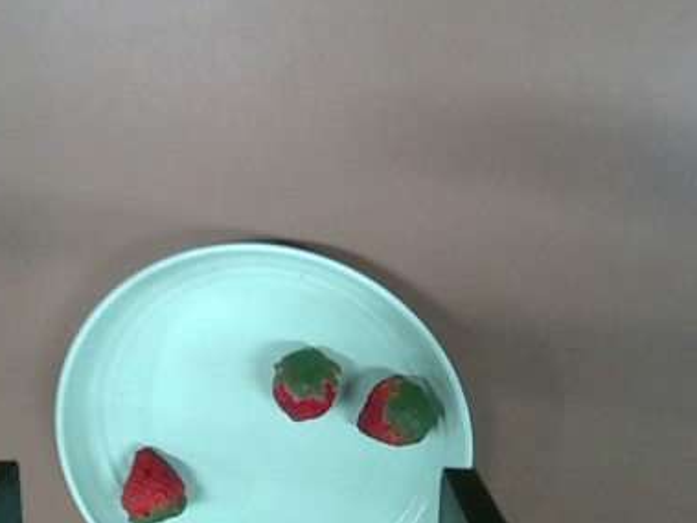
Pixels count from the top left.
Along the viewing direction, how far away is the red strawberry near (153, 498)? Give it in cm. Round it.
=> 35
How wide is the red strawberry near (153, 498) from the gripper's point of view? Give it in cm. Round it.
=> 3
